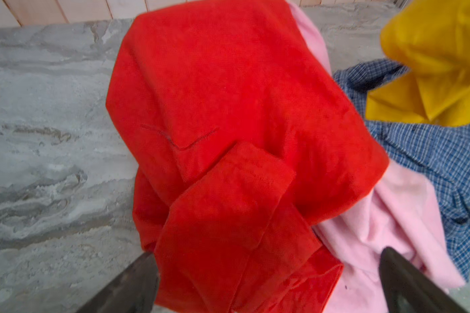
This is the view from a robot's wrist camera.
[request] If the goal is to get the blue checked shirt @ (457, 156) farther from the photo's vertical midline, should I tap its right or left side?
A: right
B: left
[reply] B
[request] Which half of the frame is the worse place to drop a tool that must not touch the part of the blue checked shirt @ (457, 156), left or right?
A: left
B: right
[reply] B
